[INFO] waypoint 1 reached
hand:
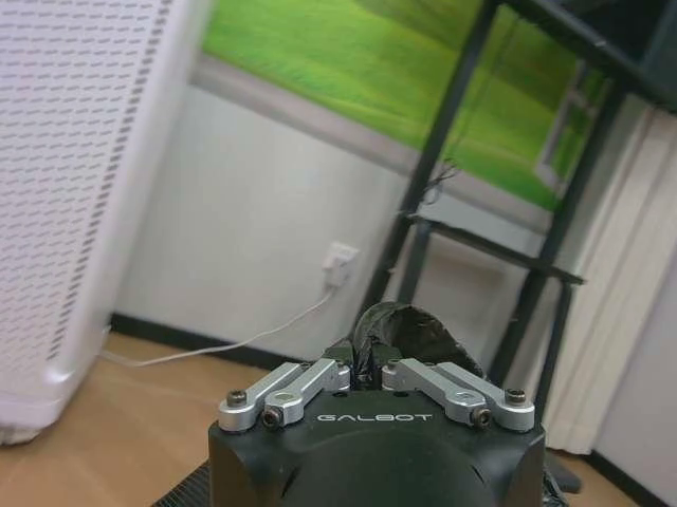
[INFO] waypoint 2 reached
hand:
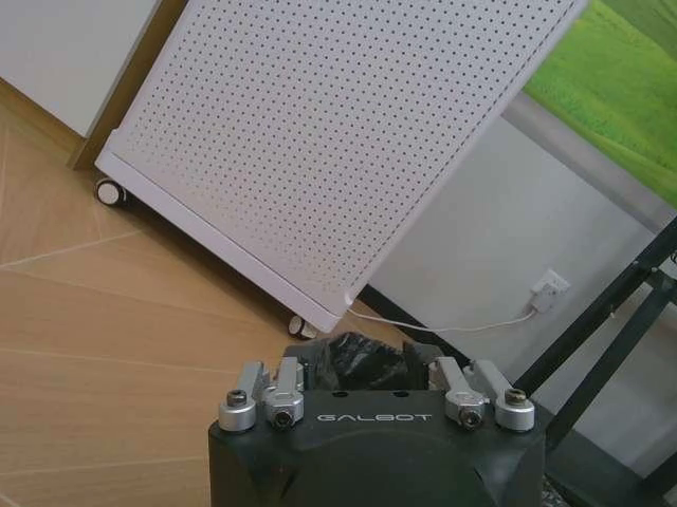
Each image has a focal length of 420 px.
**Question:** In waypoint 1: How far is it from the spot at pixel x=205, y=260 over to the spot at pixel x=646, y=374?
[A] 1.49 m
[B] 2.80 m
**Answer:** [A] 1.49 m

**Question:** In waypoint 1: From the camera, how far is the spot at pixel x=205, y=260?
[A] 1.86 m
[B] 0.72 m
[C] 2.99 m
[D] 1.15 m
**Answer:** [D] 1.15 m

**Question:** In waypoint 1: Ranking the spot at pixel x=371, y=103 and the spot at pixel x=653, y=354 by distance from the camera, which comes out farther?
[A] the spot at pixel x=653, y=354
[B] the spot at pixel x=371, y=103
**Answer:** [A] the spot at pixel x=653, y=354

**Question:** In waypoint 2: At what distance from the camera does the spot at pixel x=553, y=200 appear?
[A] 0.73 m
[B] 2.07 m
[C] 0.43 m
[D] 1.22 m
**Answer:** [D] 1.22 m

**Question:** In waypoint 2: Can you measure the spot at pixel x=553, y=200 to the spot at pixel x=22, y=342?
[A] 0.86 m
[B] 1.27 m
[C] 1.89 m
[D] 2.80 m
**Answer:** [B] 1.27 m

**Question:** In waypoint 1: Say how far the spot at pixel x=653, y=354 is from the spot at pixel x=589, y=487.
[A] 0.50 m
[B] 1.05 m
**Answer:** [A] 0.50 m

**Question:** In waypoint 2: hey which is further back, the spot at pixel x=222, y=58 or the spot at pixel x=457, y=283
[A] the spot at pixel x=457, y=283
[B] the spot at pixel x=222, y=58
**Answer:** [A] the spot at pixel x=457, y=283

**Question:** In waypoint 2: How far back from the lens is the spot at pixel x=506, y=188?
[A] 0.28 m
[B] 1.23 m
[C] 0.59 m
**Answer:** [B] 1.23 m

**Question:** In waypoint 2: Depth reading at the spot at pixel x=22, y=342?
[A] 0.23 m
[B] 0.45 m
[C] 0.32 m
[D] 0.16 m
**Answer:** [B] 0.45 m

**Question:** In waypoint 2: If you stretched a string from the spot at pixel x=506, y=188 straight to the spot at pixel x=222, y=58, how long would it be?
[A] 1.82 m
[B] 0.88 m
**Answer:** [B] 0.88 m

